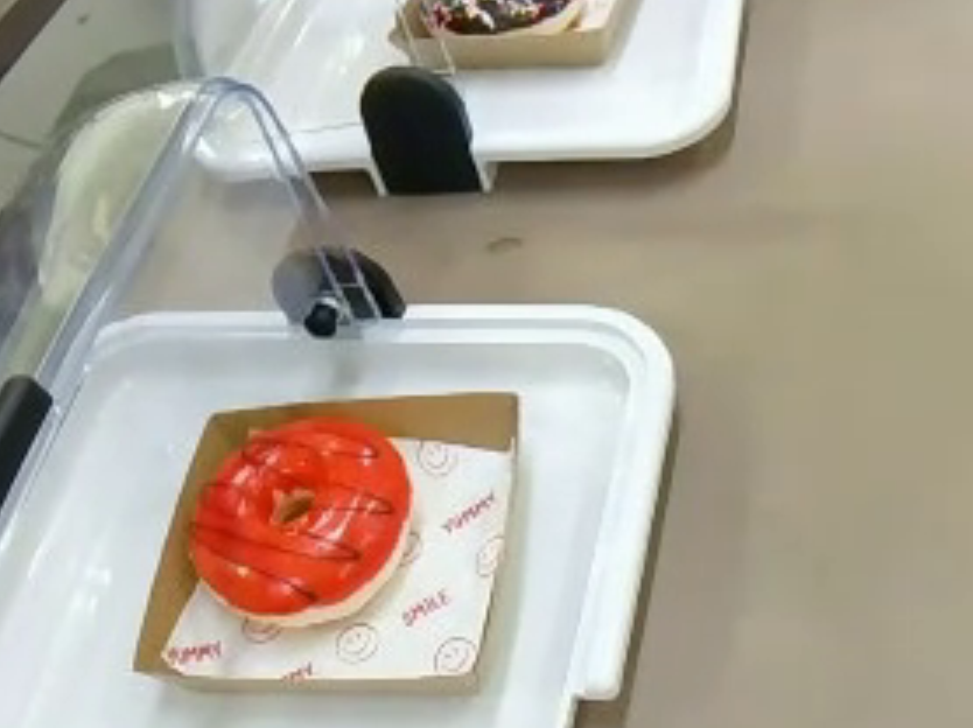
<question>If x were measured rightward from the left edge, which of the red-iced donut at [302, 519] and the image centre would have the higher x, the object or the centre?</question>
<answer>The centre.</answer>
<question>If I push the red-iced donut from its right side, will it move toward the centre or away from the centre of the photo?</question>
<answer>Away from the centre.</answer>
